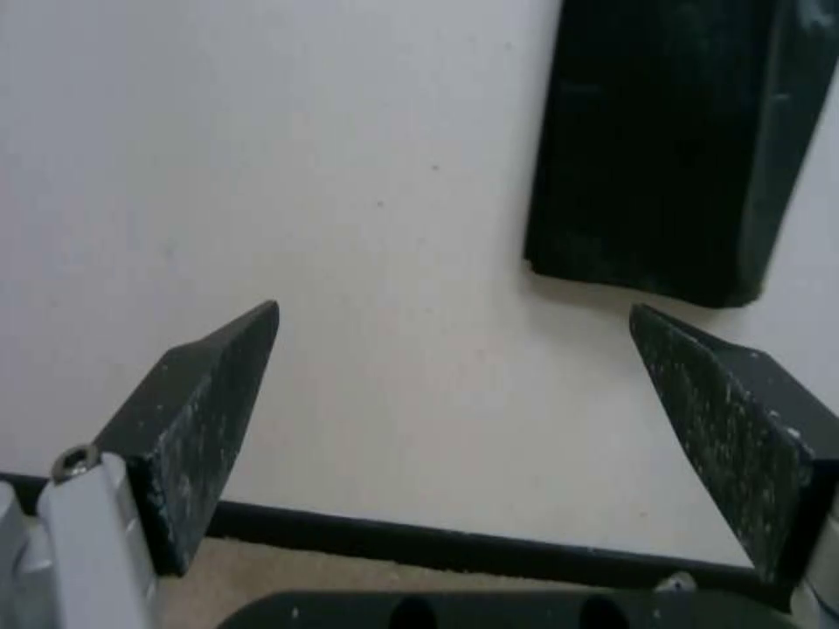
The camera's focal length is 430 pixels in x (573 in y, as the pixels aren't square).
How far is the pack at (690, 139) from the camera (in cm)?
43.8
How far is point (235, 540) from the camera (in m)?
0.666
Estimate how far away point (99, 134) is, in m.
0.476
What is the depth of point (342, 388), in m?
0.579
